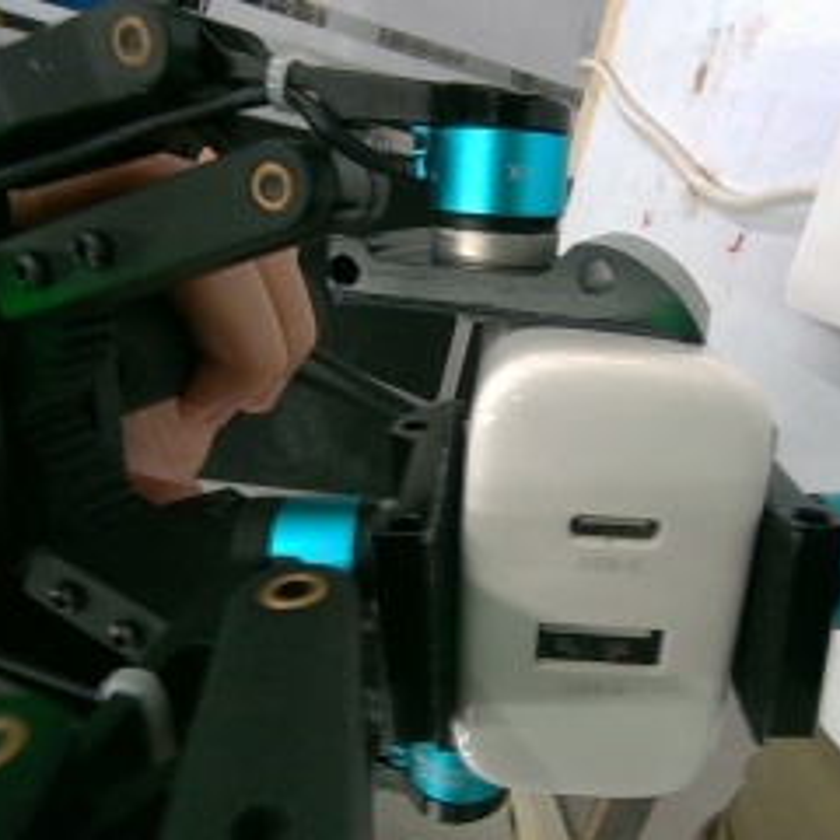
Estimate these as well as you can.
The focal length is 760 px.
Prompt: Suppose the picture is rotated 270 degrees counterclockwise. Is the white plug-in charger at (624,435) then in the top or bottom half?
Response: bottom

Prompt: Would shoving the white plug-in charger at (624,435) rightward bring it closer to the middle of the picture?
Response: no

